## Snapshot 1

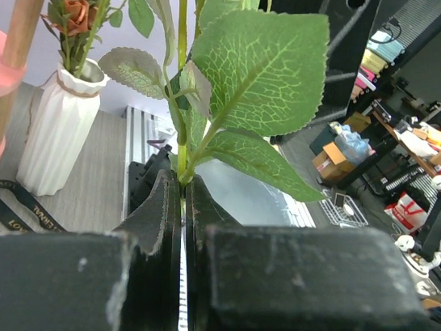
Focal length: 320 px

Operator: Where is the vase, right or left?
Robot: left
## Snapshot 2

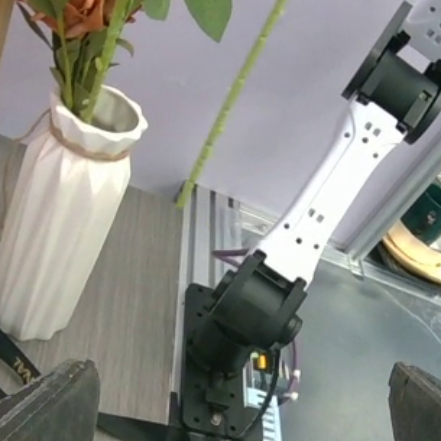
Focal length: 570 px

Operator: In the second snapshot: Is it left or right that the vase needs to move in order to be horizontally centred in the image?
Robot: right
